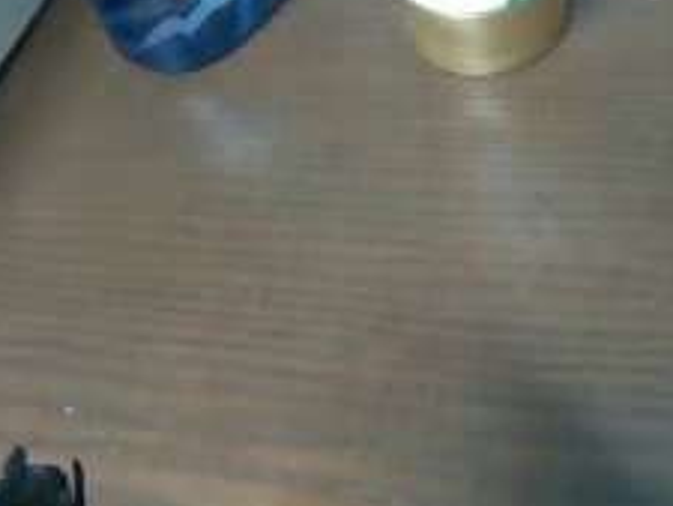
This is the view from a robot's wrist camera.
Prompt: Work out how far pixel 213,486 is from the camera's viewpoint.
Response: 0.224 metres

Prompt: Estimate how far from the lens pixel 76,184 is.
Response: 0.283 metres

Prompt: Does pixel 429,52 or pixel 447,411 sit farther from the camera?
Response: Pixel 429,52

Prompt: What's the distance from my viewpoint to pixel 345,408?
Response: 0.225 metres

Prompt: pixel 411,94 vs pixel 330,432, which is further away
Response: Pixel 411,94

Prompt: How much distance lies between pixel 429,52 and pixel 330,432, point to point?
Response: 0.110 metres

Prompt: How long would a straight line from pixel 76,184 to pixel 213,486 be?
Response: 0.101 metres

